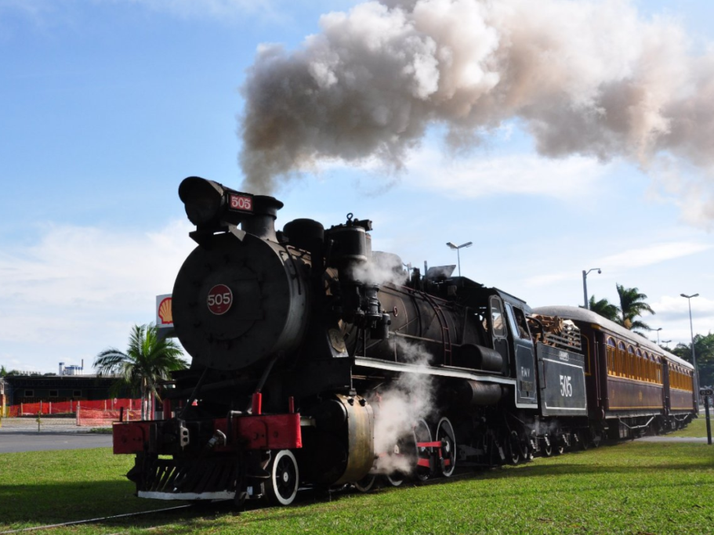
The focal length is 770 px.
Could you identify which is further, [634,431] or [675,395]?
[675,395]

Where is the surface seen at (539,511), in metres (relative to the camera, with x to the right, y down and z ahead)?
(1.75, 2.34, 7.41)

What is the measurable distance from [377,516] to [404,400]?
342 centimetres

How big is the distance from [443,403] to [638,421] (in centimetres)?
1611

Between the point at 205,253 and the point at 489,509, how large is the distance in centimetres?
459

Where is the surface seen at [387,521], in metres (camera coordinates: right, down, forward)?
(0.28, 2.31, 6.99)

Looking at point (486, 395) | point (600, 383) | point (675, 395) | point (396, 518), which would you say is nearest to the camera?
point (396, 518)

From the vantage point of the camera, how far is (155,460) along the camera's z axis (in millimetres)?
8649

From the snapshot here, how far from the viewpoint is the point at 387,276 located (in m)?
10.5

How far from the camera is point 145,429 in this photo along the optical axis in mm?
8710

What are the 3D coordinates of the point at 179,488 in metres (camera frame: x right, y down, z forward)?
(-1.92, 2.39, 8.29)

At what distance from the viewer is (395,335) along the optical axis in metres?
10.4

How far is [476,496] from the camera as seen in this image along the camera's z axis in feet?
28.9

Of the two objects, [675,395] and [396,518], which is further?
[675,395]

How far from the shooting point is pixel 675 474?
10.9 metres

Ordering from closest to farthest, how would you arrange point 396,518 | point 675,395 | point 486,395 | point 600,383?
point 396,518 < point 486,395 < point 600,383 < point 675,395

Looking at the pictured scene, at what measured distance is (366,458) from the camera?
29.8ft

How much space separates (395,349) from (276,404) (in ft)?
6.78

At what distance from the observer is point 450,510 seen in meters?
7.57

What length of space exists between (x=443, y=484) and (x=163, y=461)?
4054 millimetres

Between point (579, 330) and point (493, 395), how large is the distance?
25.5ft

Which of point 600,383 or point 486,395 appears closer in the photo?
point 486,395

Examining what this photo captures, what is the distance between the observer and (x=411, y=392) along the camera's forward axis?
10863 mm
